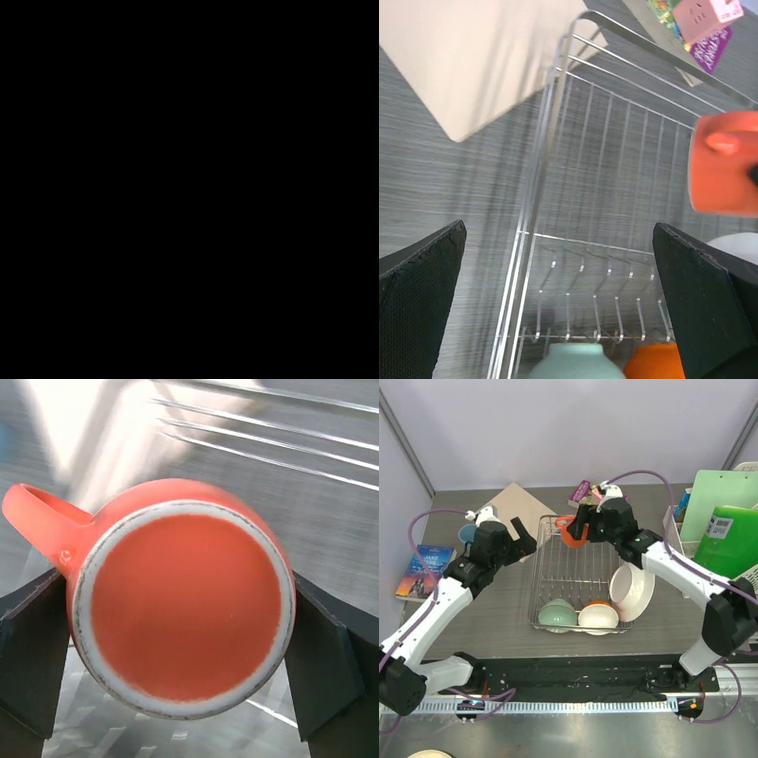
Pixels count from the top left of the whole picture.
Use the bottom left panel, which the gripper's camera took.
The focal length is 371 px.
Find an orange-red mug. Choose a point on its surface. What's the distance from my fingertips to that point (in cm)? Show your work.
Where the fingertips would meet: pixel (177, 575), depth ≈ 14.9 cm
Orange-red mug: pixel (183, 626), depth ≈ 9.5 cm
Ahead = object depth - fingertip depth = 9.5 - 14.9 = -5.4 cm
Right of the fingertips ≈ 0.3 cm
Down from the fingertips ≈ 0.7 cm
Distance = √(ahead² + right² + down²) = √((-5.4)² + 0.3² + 0.7²) = 5.5 cm
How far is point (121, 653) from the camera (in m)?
0.094
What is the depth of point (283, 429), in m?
0.347
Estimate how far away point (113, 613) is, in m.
0.093
